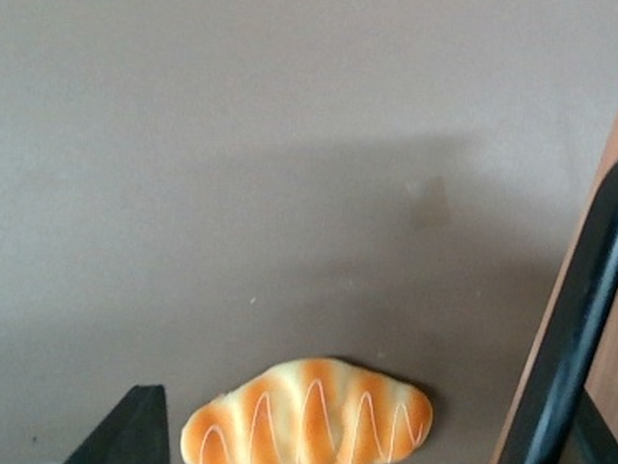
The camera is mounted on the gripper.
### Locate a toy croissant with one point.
(307, 418)

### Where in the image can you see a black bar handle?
(593, 314)

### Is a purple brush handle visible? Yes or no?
No

